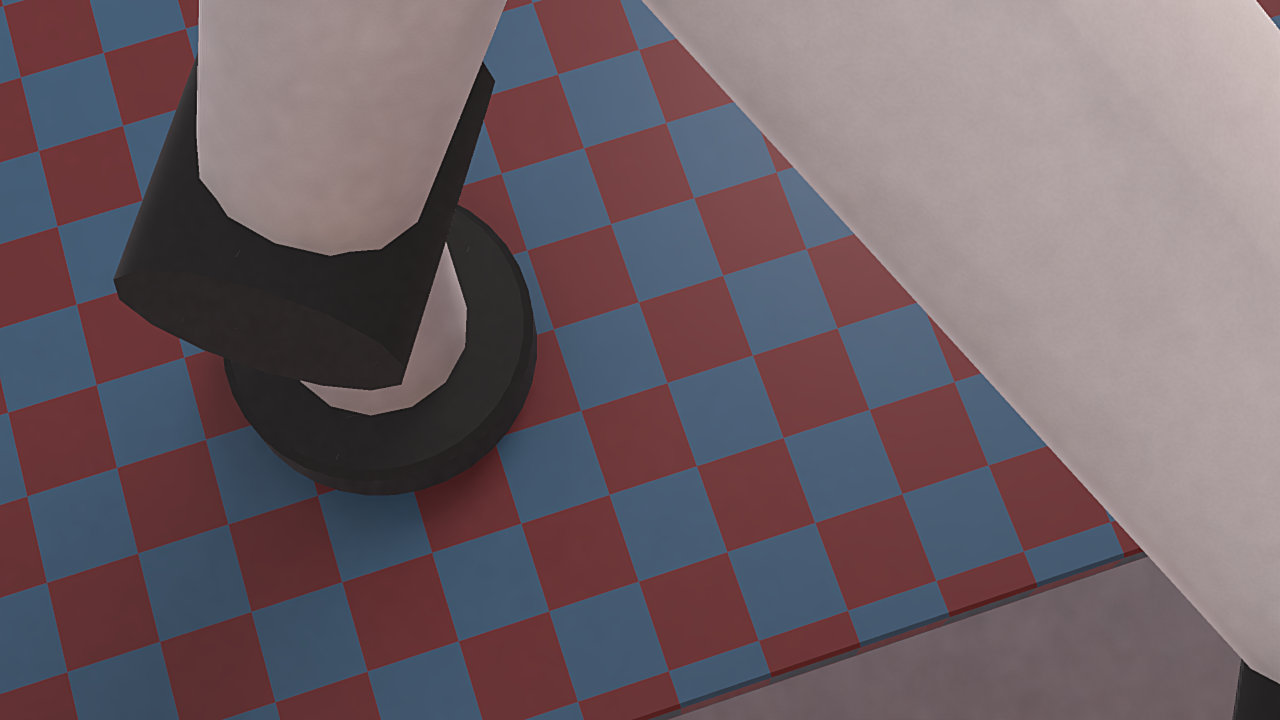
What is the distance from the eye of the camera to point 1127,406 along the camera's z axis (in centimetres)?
31.1

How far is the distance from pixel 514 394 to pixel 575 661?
121 mm

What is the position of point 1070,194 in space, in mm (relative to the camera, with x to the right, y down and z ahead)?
(72, -28, 291)

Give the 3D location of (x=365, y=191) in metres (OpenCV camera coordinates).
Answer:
(-0.083, -0.051, 0.529)

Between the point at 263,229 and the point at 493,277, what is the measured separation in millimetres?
230

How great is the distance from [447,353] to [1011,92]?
0.50 m

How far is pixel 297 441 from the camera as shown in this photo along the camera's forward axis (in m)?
0.77

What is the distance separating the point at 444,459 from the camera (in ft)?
2.53

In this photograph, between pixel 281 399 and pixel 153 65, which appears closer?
pixel 281 399

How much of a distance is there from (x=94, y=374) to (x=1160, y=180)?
2.069ft

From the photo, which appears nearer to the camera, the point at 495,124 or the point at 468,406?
the point at 468,406

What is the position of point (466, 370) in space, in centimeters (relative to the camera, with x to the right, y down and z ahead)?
(-7.7, 0.5, 78.1)

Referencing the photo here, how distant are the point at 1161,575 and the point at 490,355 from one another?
92.7cm

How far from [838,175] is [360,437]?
494 mm

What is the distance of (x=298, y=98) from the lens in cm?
46.0

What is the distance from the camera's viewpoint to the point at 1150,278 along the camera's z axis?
0.972 ft

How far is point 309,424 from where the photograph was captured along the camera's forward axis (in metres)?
0.77

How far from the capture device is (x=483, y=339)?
30.92 inches

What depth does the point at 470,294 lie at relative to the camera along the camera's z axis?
792 mm

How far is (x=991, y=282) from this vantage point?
307 mm
